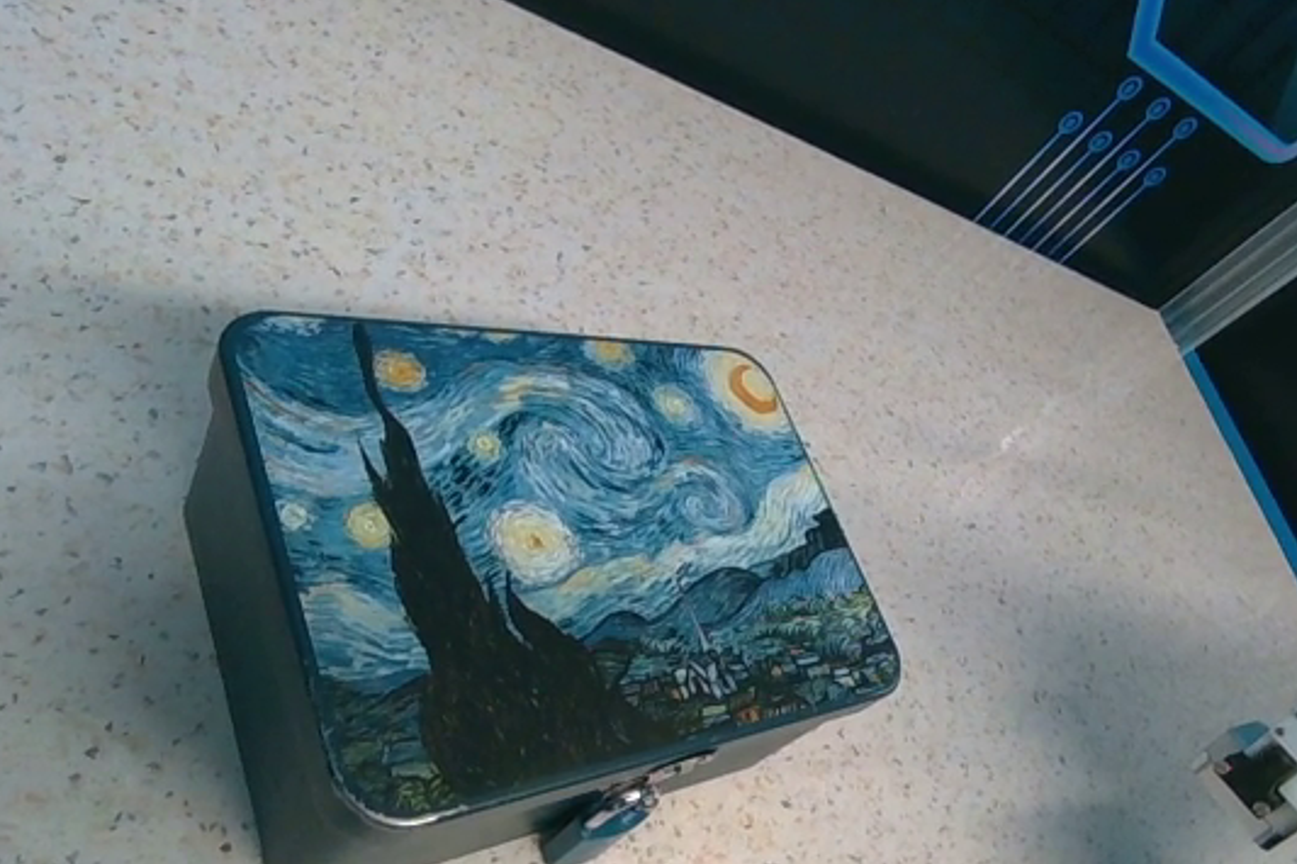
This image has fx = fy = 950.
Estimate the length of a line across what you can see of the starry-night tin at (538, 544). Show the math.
Real size ≈ 18.0 cm
Endpoints: (209, 622), (816, 479)
Apparent size = sqrt((816 - 209)^2 + (622 - 479)^2) = 624 px
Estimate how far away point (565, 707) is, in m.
0.220
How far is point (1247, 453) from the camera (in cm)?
82.9
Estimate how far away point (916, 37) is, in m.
0.589
